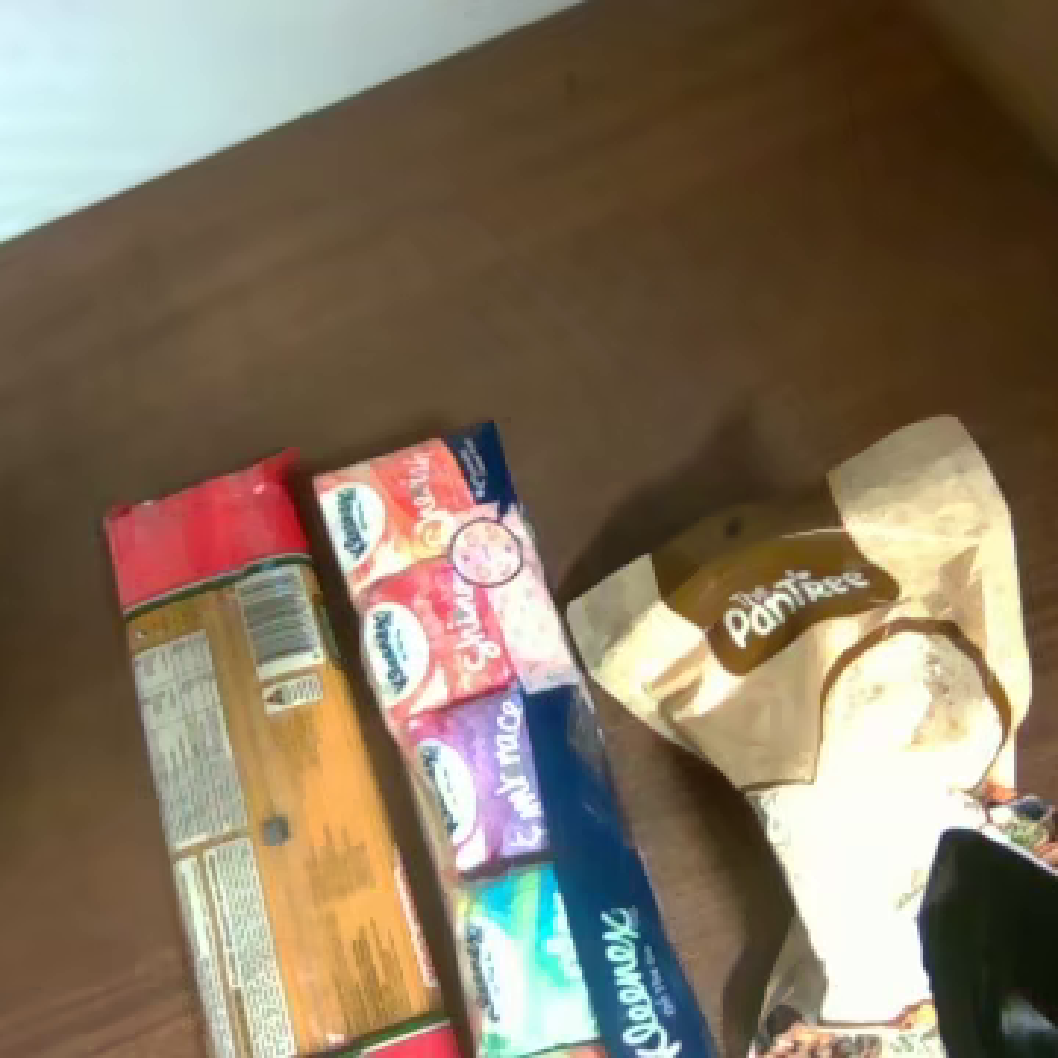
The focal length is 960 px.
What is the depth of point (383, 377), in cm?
45.6
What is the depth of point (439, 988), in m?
0.324
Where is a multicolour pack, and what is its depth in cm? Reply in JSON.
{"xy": [565, 953], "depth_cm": 28.3}
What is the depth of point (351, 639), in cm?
38.5
